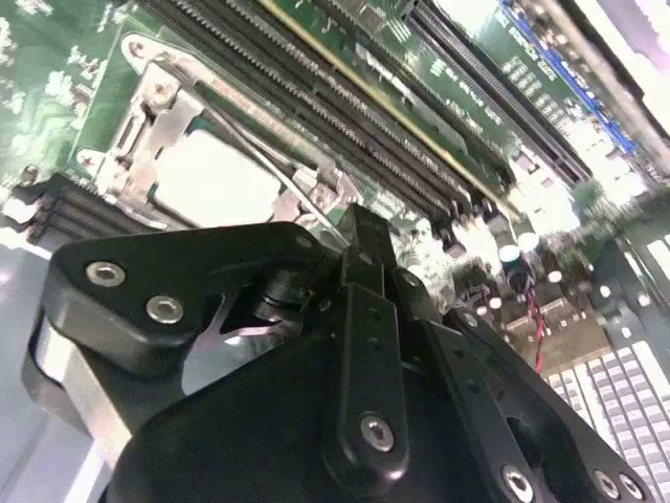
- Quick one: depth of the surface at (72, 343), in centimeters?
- 7.1 centimeters.
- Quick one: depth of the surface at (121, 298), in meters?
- 0.070 meters.
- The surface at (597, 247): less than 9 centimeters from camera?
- No.
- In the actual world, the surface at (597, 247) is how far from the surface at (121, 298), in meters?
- 0.193 meters.
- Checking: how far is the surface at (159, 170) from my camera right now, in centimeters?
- 16.4 centimeters.
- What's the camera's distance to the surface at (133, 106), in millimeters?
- 148 millimeters.
